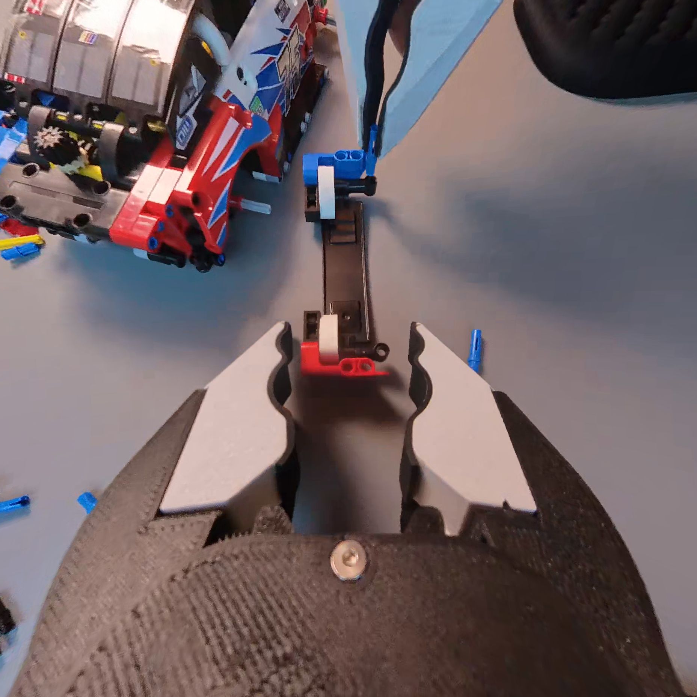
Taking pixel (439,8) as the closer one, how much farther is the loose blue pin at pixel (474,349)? About 51 millimeters.
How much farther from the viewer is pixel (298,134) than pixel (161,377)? Roughly 38 millimeters farther from the camera.
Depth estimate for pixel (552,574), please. It's roughly 51 millimeters from the lens.
